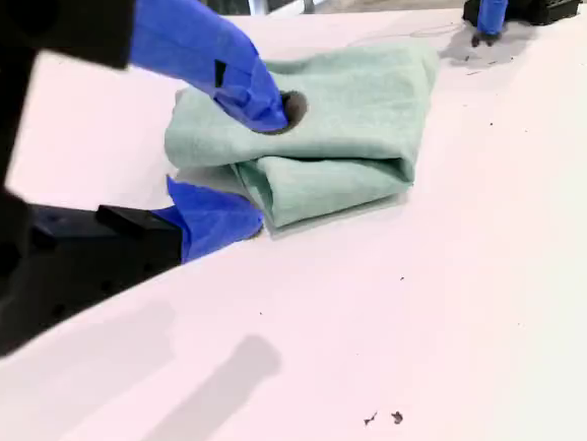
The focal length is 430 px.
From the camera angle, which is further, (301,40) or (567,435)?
(301,40)

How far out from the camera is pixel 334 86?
8.73 inches

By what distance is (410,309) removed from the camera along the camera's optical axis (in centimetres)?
13.2

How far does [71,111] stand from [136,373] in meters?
0.312

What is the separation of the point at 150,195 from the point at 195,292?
9.4 centimetres

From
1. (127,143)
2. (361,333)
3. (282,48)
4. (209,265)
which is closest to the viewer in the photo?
(361,333)

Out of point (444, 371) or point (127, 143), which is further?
point (127, 143)

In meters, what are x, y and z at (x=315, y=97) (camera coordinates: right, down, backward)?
(0.011, -0.069, -0.221)

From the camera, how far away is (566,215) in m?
0.152

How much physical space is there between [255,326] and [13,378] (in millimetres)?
72

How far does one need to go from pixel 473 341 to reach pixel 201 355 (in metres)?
0.078

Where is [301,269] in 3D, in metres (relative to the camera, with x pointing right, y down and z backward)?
(0.003, 0.019, -0.155)

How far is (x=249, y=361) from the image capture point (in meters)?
0.128

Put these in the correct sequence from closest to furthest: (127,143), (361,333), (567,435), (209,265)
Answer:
1. (567,435)
2. (361,333)
3. (209,265)
4. (127,143)

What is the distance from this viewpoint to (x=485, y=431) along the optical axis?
101 millimetres

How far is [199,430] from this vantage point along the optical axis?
0.114 m

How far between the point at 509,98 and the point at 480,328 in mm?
166

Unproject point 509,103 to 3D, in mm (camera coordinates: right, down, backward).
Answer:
(113, -68, -228)

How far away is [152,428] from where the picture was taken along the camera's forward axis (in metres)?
0.116

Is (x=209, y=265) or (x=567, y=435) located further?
(x=209, y=265)

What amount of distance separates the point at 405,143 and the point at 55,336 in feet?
0.482

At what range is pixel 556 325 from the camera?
11.9cm

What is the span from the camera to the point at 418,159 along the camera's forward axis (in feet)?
0.658
